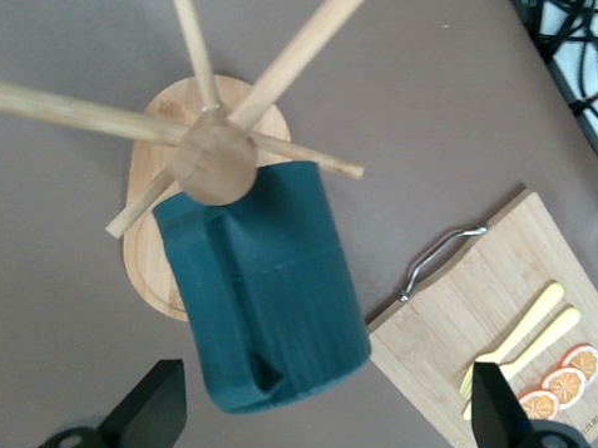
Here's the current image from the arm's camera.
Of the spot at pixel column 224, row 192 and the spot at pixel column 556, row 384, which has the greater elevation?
the spot at pixel column 224, row 192
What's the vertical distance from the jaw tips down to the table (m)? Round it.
around 0.30 m
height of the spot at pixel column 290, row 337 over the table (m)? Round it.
around 0.26 m
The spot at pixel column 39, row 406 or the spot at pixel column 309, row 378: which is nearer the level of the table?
the spot at pixel column 39, row 406
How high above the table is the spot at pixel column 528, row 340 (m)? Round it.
around 0.02 m
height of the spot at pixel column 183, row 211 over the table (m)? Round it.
around 0.25 m
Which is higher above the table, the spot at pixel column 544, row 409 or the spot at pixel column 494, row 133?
the spot at pixel column 544, row 409
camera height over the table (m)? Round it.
around 0.44 m
